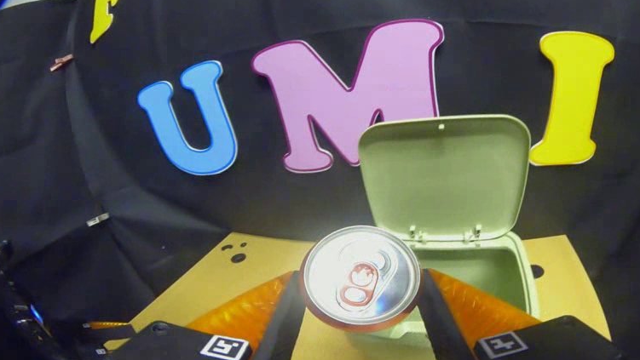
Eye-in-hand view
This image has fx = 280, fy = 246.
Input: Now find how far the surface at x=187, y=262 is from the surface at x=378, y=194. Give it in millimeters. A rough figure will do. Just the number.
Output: 841
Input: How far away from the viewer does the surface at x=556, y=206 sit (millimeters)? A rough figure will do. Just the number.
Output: 446
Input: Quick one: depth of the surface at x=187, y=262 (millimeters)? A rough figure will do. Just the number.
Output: 875
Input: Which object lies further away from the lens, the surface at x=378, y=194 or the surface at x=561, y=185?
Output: surface at x=561, y=185
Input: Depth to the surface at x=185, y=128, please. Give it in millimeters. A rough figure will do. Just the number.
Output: 624
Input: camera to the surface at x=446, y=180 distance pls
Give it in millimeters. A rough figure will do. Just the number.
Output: 285
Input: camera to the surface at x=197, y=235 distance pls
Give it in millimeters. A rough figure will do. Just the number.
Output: 945
